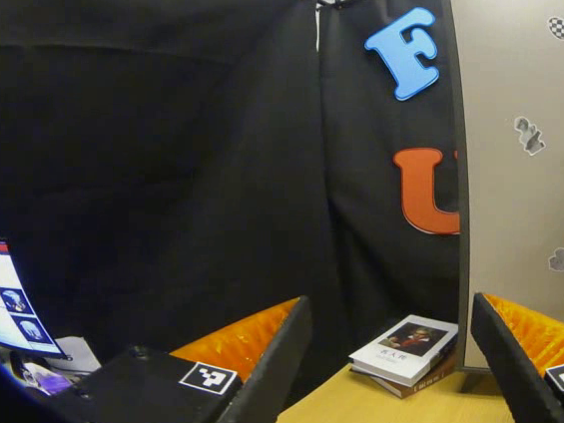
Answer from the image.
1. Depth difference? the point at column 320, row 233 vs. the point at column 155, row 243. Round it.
By about 25 cm.
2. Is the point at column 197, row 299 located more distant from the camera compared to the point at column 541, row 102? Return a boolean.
true
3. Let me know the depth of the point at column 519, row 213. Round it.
I'd estimate 37 cm.
